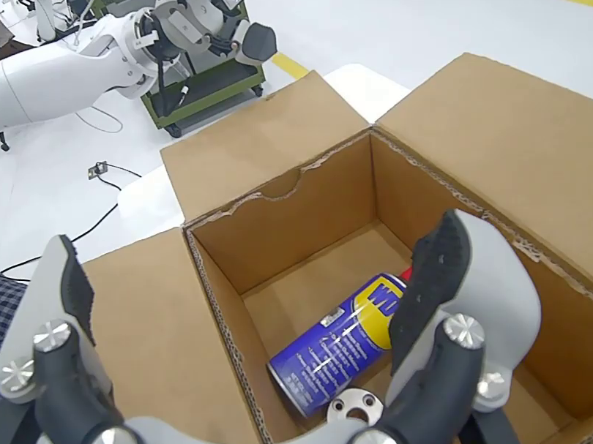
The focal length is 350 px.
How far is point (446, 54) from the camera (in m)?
1.755
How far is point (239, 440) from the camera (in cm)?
22.8
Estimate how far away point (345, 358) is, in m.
0.334
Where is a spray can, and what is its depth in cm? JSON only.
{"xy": [341, 344], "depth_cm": 33.9}
